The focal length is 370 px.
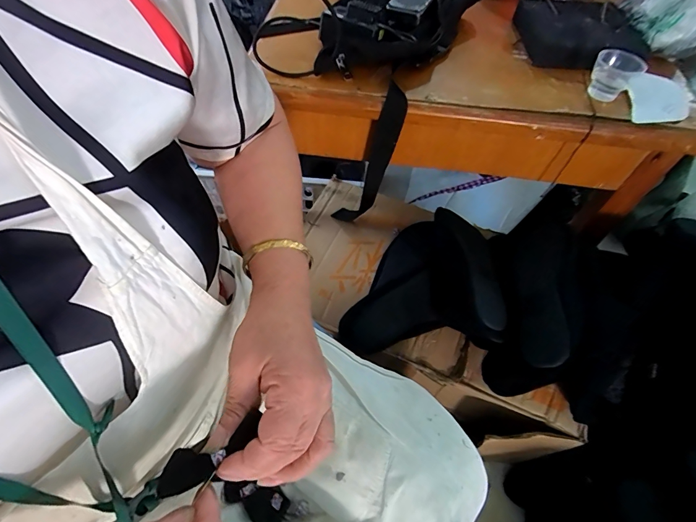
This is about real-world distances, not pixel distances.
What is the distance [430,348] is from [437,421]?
0.22 meters

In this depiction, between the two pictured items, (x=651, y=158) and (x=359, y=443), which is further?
(x=651, y=158)

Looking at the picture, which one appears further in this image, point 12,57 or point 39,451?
point 39,451

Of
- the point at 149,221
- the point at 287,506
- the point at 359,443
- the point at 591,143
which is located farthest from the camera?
the point at 591,143

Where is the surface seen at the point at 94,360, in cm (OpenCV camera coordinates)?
(-13.2, 5.2, 19.5)

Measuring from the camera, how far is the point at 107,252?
170mm

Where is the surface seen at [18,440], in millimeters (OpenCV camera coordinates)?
(-159, 86, 180)

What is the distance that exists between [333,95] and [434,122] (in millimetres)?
133

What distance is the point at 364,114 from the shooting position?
48.8 centimetres

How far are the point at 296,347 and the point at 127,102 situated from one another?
16.7 centimetres

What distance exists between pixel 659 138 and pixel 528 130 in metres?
0.16

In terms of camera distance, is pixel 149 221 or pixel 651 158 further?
pixel 651 158

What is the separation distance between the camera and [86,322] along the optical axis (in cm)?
18.4

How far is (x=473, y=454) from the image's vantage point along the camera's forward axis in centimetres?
38.1

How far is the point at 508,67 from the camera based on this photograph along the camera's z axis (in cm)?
52.2

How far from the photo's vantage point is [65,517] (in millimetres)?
265

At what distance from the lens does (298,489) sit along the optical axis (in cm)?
41.0

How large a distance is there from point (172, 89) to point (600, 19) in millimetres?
604

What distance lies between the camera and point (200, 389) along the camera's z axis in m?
0.32

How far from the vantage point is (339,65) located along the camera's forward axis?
49.3 cm

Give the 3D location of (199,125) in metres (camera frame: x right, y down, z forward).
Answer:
(-0.108, -0.098, 0.271)

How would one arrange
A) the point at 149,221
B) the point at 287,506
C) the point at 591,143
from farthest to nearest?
the point at 591,143 > the point at 287,506 > the point at 149,221

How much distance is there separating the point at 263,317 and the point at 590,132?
46.5cm
